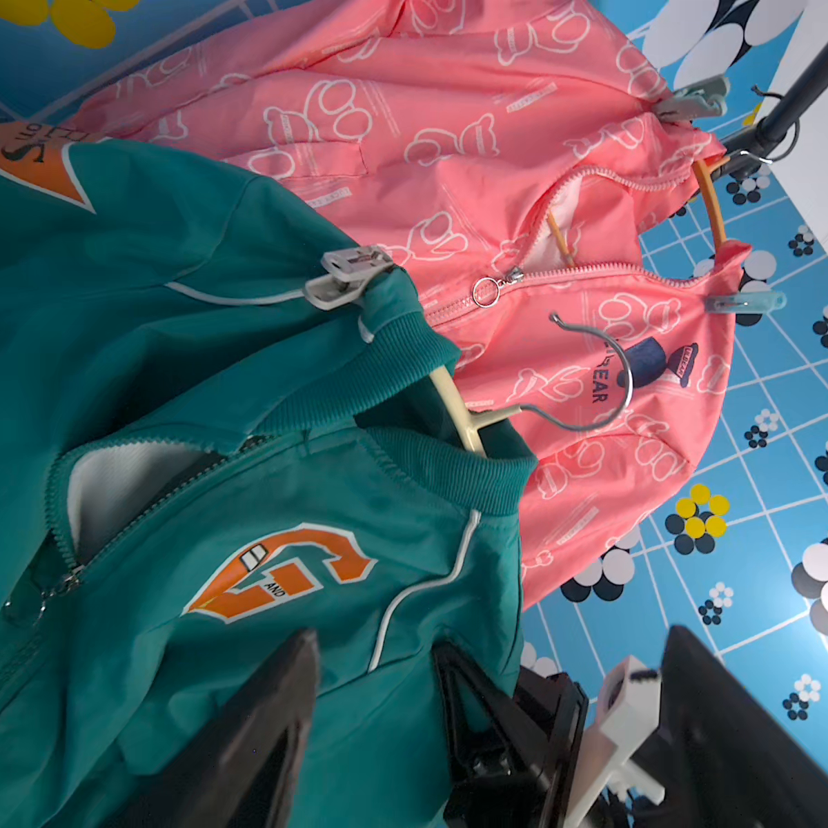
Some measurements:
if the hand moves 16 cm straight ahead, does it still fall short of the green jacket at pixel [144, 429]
no
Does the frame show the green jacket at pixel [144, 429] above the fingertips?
yes
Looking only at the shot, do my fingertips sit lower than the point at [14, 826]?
no
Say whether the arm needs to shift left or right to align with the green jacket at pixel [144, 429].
left
